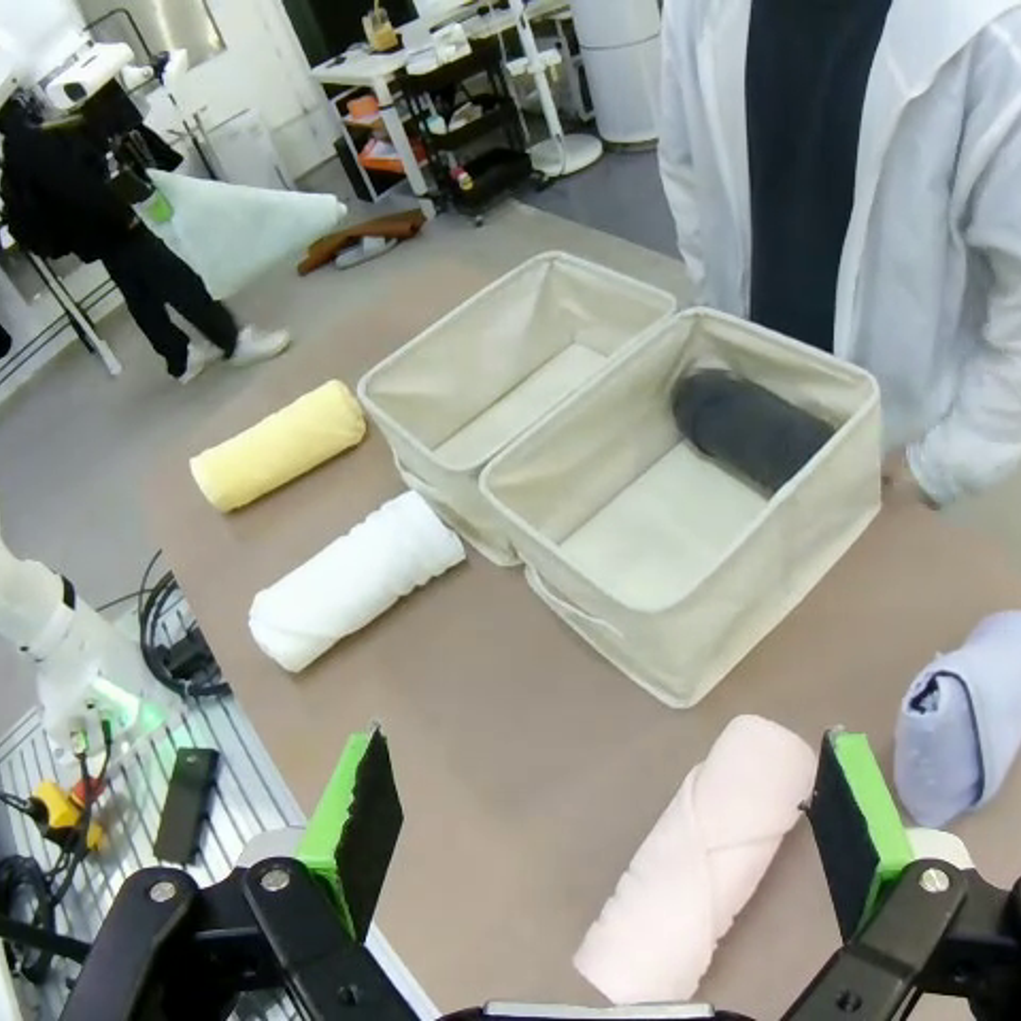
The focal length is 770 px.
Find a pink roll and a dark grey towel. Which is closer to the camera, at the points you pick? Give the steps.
Pink roll: pixel (696, 871), depth ≈ 46.3 cm
Dark grey towel: pixel (762, 437), depth ≈ 66.9 cm
Compare the depths: 46.3 < 66.9
Answer: pink roll
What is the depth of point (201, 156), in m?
3.497
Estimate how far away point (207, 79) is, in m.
3.350
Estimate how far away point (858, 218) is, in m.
0.581
